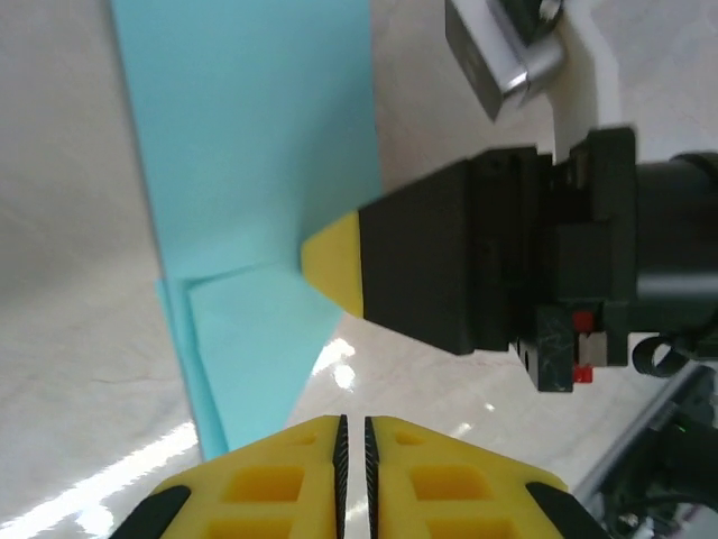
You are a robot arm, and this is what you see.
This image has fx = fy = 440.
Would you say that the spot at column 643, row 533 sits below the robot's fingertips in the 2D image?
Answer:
yes
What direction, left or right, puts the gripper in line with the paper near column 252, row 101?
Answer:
left
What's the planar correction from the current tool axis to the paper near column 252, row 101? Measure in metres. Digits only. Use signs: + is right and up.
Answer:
(-0.036, 0.058)
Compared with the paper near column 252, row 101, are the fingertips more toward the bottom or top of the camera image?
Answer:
bottom
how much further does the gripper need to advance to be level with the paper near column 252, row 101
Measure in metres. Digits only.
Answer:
0.100
